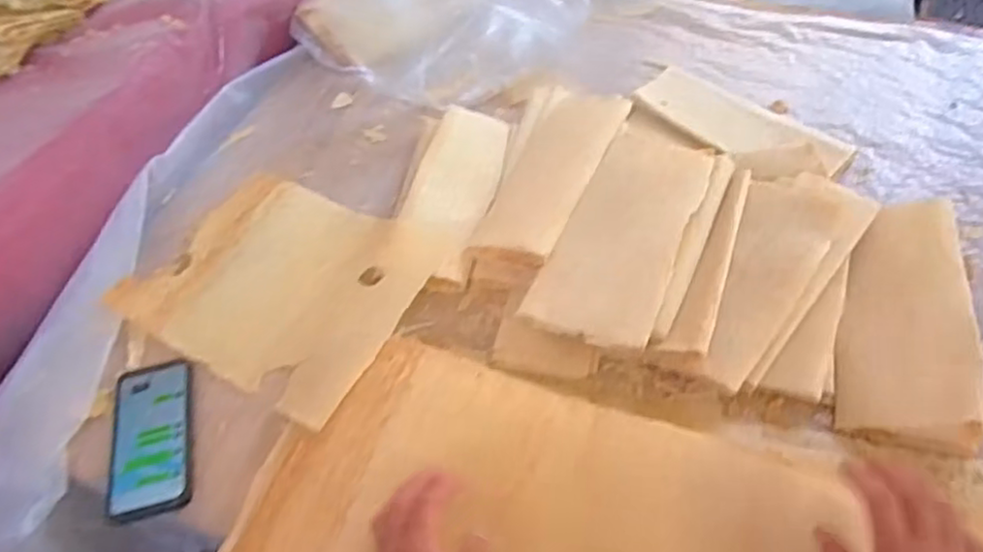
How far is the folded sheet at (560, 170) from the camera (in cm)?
82.3
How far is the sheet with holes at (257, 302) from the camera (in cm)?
76.8
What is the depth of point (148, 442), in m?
0.670
